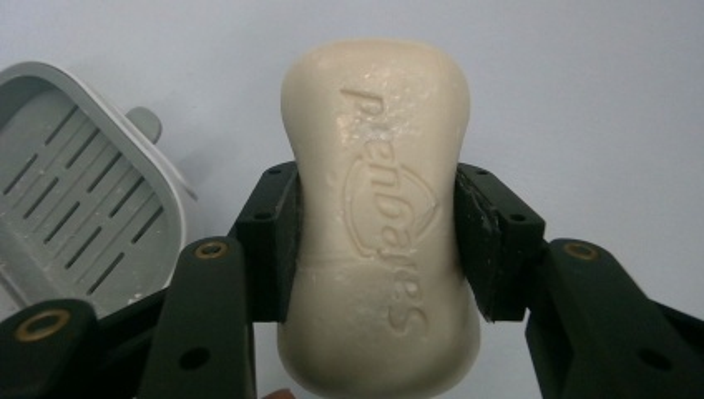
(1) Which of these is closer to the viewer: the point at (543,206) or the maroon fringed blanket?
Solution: No maroon fringed blanket in view, so I can't say.
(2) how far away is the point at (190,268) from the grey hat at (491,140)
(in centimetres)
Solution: No grey hat in view, so I can't say.
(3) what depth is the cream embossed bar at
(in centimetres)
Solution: 7.9 cm
